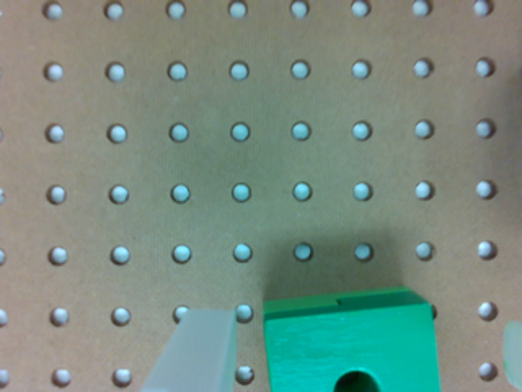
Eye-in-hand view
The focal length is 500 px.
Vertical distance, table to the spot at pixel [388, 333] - 1.2 in
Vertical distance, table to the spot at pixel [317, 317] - 1.2 in
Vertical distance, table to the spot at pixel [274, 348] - 1.2 in
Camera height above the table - 7.9 in
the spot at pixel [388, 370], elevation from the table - 1.2 in
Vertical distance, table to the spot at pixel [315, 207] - 0.0 in
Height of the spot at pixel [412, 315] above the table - 1.2 in
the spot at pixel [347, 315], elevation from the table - 1.2 in
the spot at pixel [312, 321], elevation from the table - 1.2 in
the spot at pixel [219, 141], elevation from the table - 0.0 in
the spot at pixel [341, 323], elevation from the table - 1.2 in
